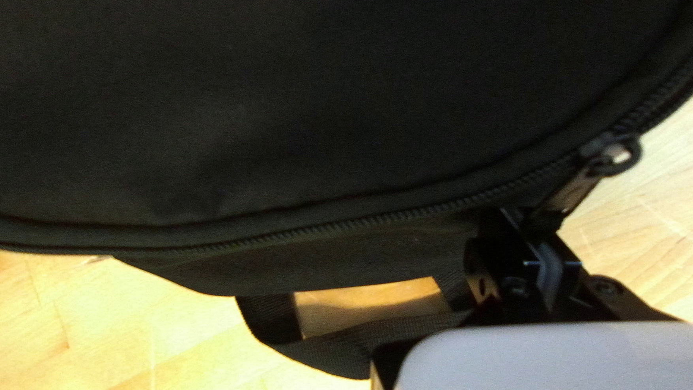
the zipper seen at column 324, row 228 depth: 109 mm
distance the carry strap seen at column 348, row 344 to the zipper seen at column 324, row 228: 107 mm
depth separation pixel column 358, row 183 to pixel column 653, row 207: 104 mm
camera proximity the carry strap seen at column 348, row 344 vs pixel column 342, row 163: pixel column 342, row 163
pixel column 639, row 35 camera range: 97 mm
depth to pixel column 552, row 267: 121 mm
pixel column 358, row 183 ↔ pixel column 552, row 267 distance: 64 mm
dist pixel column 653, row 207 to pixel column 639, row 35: 152 mm
